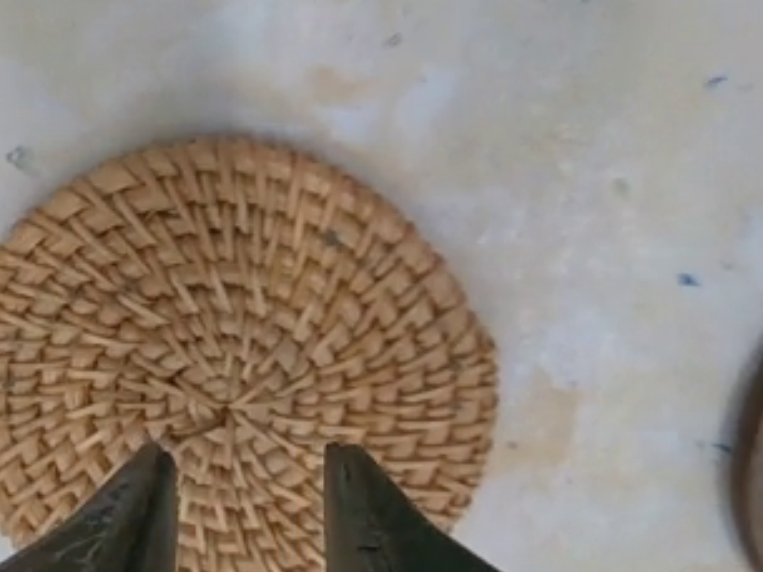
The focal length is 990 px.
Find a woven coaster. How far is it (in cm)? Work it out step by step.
Location: (217, 299)
Edge pixels: (22, 544), (412, 232)
Span in the image = √((412 - 22)² + (544 - 232)²) = 499 px
Real span ≈ 9.5 cm
Distance = focal length × real span / span in the image = 990 × 9.5 / 499 = 18.8 cm
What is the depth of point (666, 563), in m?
0.196
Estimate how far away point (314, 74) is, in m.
0.170
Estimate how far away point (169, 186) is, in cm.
17.2
